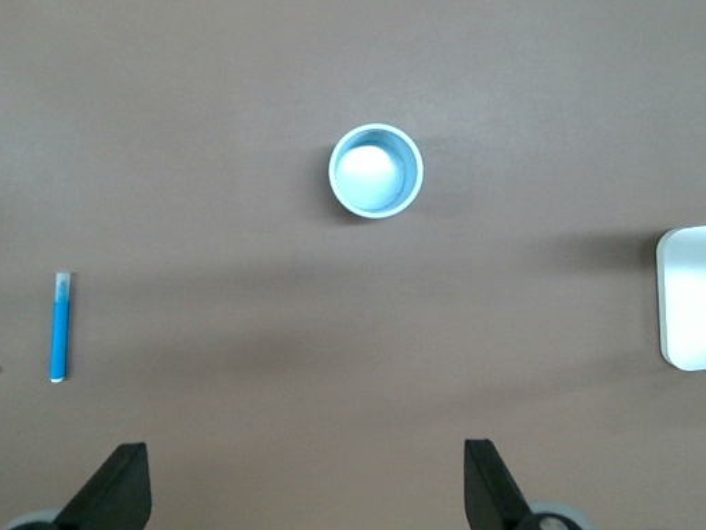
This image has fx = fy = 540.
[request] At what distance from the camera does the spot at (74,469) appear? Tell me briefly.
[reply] That's 65.1 cm.
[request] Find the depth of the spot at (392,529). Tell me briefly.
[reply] Estimated at 67.1 cm.
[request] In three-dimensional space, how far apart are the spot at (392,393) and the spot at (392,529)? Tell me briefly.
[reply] Close to 17.8 cm.
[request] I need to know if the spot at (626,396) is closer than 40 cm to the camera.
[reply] No
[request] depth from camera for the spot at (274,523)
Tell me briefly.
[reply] Depth: 66.7 cm.
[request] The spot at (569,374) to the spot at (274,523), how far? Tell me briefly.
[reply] Somewhere around 40.5 cm.
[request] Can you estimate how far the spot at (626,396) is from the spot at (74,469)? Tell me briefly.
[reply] Close to 67.8 cm.
